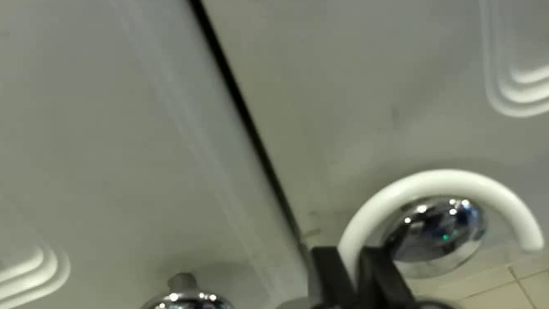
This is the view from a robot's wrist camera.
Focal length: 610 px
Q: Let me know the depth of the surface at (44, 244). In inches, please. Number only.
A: 6.6
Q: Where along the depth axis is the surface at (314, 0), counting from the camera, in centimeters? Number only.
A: 14.0
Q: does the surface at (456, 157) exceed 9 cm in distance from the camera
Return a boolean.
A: true
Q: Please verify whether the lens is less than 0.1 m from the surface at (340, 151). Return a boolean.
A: false
